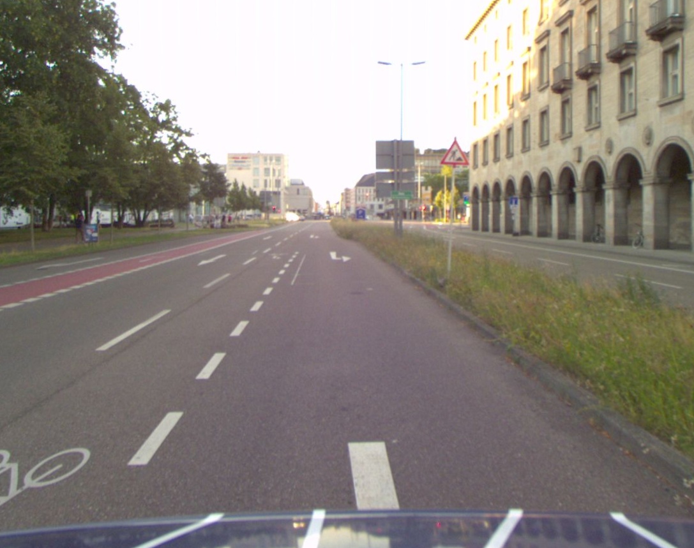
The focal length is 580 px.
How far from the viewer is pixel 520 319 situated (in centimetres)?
661

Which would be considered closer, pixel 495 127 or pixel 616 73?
pixel 616 73

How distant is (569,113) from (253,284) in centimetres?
2906

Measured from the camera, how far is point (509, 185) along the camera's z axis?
157ft

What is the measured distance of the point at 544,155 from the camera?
129 ft

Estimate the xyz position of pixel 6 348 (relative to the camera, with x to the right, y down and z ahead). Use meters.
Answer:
(-4.54, 0.98, 7.61)

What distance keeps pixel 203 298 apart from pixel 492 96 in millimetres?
45470

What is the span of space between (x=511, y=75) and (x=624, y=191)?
2023 centimetres

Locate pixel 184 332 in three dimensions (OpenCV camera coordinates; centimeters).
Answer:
(-241, 83, 847)

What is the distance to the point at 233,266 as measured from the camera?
62.1 feet

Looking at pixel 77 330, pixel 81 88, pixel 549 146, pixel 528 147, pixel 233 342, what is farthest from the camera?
pixel 528 147

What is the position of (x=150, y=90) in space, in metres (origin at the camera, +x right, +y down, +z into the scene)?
(-21.36, -19.66, 59.90)

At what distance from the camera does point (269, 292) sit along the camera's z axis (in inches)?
494

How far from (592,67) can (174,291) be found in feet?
88.3

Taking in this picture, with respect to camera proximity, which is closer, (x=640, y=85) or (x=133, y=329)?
(x=133, y=329)

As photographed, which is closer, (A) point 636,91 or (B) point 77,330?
(B) point 77,330

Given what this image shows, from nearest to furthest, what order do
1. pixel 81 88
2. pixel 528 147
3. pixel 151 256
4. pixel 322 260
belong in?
pixel 322 260, pixel 151 256, pixel 81 88, pixel 528 147

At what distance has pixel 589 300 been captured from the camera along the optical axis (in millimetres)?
9305

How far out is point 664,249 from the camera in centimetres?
2672

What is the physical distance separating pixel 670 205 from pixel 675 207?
500mm

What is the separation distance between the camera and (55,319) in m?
9.63

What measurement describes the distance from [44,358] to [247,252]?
18.2 metres

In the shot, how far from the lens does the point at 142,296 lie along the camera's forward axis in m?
12.4
